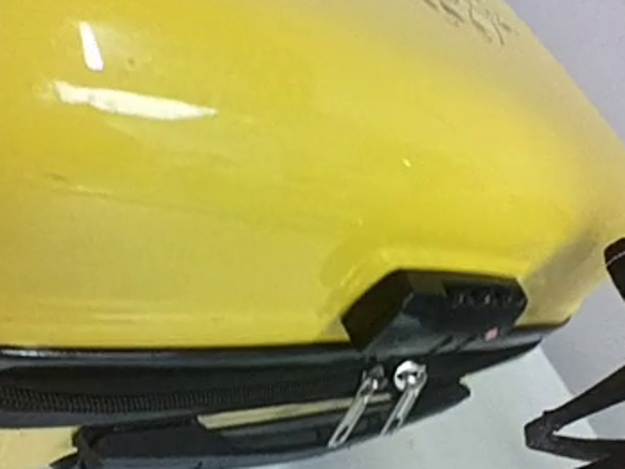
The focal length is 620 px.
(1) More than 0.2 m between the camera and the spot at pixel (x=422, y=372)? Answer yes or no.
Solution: Yes
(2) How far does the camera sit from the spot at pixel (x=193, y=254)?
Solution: Roughly 0.148 m
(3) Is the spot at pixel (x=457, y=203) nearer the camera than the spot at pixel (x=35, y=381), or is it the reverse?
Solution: The spot at pixel (x=35, y=381)
